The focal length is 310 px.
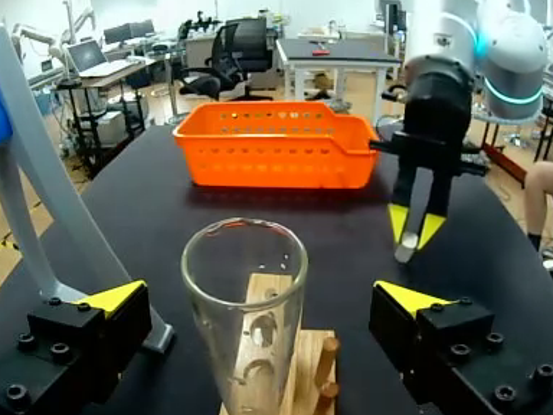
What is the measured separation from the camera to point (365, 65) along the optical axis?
5.011 feet

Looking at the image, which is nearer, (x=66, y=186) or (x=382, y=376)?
(x=66, y=186)

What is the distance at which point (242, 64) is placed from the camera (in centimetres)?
285.5

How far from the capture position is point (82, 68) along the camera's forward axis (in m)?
1.634

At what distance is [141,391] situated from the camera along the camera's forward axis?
0.206m

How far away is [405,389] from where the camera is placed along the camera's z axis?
0.675 feet

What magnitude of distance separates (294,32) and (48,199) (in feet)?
16.722

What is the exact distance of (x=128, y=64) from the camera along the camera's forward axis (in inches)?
70.09

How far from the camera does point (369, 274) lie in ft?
1.033

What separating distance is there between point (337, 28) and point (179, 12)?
2.923 metres

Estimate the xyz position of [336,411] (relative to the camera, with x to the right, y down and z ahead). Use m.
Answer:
(0.049, 0.161, 0.198)

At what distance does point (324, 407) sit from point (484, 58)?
42.5cm

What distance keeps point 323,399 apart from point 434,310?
11.8cm

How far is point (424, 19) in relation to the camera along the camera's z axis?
293mm

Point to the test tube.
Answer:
[244,311]

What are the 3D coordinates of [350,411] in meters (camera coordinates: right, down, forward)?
(0.060, 0.161, 0.197)

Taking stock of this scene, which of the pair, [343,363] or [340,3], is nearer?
[343,363]

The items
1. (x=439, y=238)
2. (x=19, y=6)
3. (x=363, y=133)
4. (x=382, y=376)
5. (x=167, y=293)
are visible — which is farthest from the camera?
(x=19, y=6)
